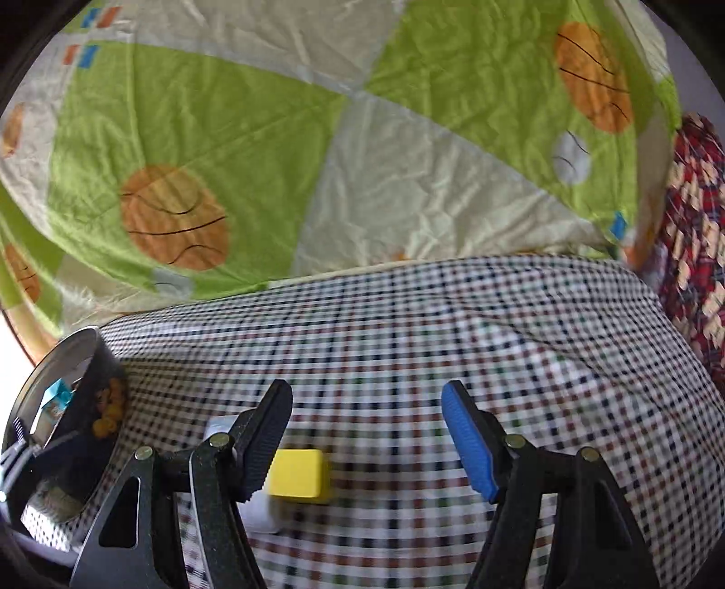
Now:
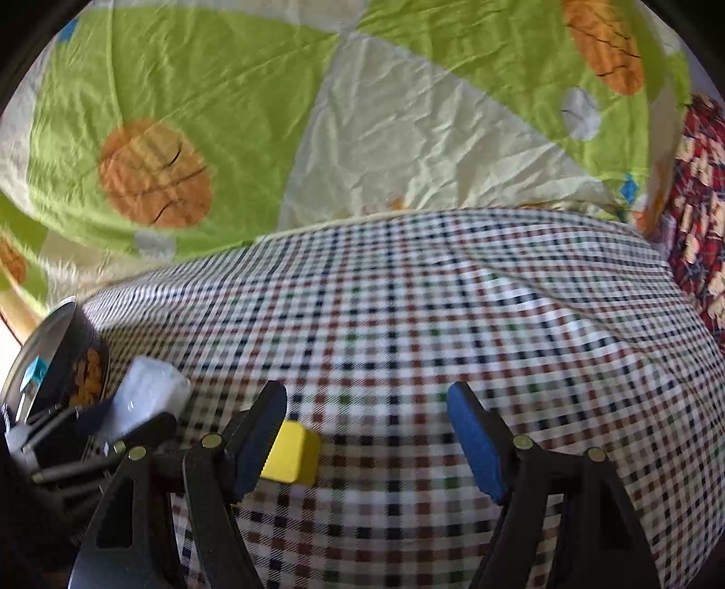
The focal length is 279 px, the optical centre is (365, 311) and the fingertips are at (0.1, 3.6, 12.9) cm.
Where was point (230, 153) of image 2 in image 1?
[248, 204]
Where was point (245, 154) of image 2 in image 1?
[262, 206]
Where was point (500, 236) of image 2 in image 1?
[494, 285]
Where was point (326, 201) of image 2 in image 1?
[336, 253]
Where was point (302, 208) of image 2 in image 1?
[313, 259]
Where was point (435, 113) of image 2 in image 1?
[434, 169]
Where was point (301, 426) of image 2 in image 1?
[317, 456]
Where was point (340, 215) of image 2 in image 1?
[348, 266]
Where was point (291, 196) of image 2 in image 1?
[303, 248]
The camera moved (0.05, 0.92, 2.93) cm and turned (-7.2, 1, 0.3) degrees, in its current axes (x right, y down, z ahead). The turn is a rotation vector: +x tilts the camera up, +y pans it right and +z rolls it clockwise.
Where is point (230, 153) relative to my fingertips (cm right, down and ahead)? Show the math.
Match in image 1: (248, 204)
Lens distortion: too large to triangulate
Estimated depth: about 22.0 cm
Right of the camera: about -13.3 cm
Down from the camera: about -15.7 cm
From the fingertips = (right, down, depth) - fingertips = (-13.3, -15.7, 22.0) - (0.1, 3.6, 12.9) = (-13.4, -19.3, 9.1) cm
Between the fingers? no
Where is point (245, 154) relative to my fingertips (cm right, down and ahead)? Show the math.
Match in image 1: (262, 206)
Lens distortion: too large to triangulate
Estimated depth: about 22.5 cm
Right of the camera: about -11.8 cm
Down from the camera: about -15.5 cm
From the fingertips = (right, down, depth) - fingertips = (-11.8, -15.5, 22.5) - (0.1, 3.6, 12.9) = (-11.9, -19.1, 9.6) cm
Between the fingers? no
